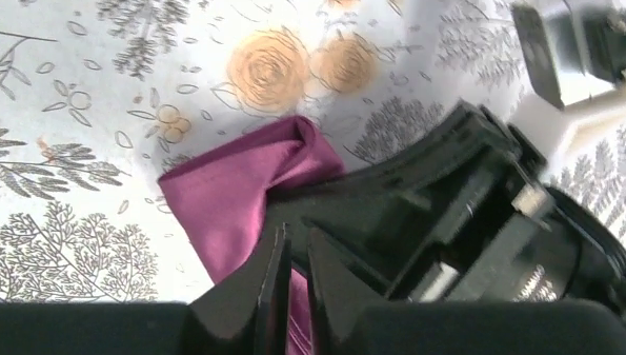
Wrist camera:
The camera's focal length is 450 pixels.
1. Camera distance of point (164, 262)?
222 mm.
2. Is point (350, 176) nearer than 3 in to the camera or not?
No.
